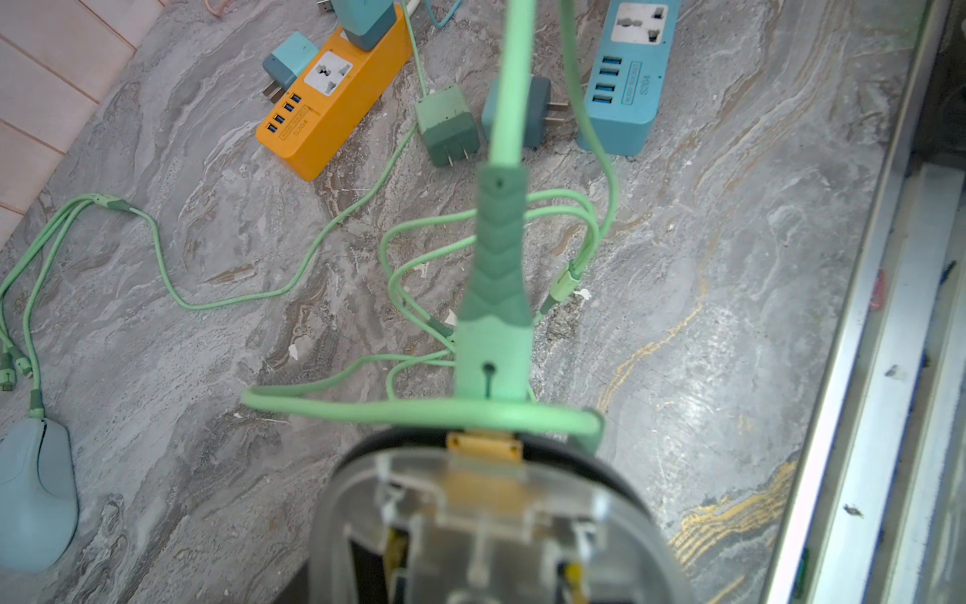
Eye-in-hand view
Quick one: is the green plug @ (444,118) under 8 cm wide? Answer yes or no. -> yes
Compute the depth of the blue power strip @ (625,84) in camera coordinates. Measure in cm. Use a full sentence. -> The camera is separated from the blue power strip @ (625,84) by 23.2 cm.
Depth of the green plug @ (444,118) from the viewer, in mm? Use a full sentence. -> Seen from the camera, the green plug @ (444,118) lies at a depth of 254 mm.
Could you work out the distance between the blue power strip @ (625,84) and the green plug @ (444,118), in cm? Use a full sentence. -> Measured in 3D, the distance from the blue power strip @ (625,84) to the green plug @ (444,118) is 12.9 cm.
